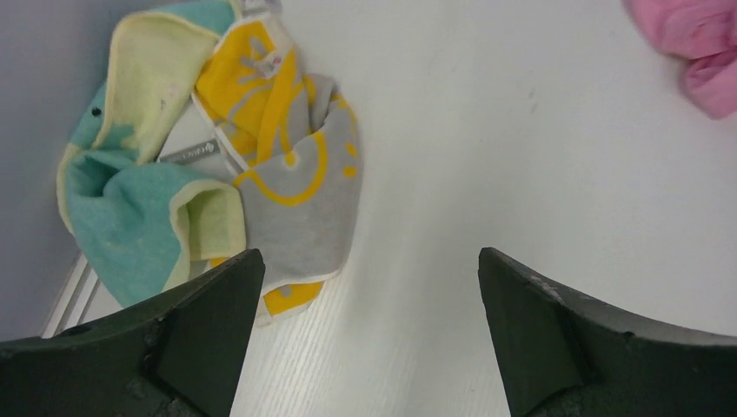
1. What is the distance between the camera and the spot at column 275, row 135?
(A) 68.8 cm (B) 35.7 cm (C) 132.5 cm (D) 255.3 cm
(B) 35.7 cm
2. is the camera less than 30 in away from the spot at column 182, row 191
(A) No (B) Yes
(B) Yes
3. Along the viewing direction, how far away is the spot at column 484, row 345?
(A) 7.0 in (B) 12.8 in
(B) 12.8 in
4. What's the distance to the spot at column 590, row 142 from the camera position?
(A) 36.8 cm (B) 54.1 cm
(A) 36.8 cm
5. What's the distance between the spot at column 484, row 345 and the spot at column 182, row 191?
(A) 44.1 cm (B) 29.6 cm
(B) 29.6 cm
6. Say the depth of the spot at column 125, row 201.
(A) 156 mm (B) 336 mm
(B) 336 mm
